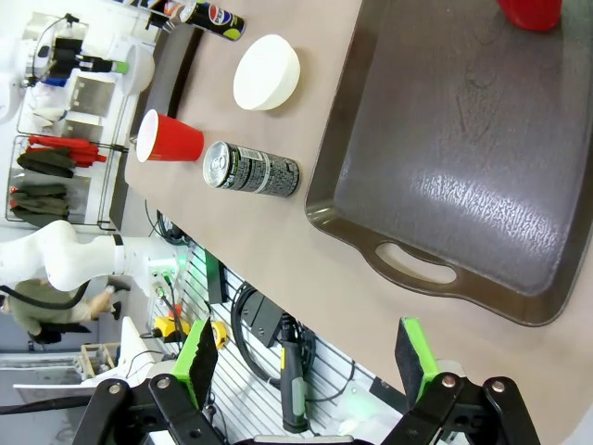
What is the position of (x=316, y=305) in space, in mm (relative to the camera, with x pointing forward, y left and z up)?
(398, -18, -91)

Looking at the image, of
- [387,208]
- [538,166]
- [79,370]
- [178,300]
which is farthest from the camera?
[79,370]

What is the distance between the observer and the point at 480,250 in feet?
0.874

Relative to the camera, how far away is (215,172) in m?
0.357

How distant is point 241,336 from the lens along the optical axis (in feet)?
2.365

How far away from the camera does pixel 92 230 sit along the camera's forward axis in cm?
350.6

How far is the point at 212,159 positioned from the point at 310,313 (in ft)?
0.706

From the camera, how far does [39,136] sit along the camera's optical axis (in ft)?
8.561

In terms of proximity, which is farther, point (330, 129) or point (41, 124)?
point (41, 124)

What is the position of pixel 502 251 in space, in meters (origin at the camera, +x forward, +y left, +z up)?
(0.252, -0.172, -0.018)

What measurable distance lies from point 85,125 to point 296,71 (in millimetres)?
3648

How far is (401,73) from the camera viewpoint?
327 mm

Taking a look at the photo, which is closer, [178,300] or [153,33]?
[178,300]

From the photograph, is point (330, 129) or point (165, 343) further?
point (165, 343)

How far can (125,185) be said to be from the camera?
3532mm

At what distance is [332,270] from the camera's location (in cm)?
38.4

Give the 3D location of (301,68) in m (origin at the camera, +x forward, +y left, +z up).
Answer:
(0.440, -0.001, 0.230)

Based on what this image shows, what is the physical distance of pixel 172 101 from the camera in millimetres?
710

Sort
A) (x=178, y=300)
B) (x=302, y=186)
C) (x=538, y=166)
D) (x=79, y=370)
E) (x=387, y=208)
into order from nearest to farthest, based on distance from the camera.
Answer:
(x=538, y=166) → (x=387, y=208) → (x=302, y=186) → (x=178, y=300) → (x=79, y=370)

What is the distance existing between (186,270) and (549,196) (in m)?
0.887

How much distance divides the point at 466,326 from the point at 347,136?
0.784 feet

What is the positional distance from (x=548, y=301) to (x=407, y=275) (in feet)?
0.425
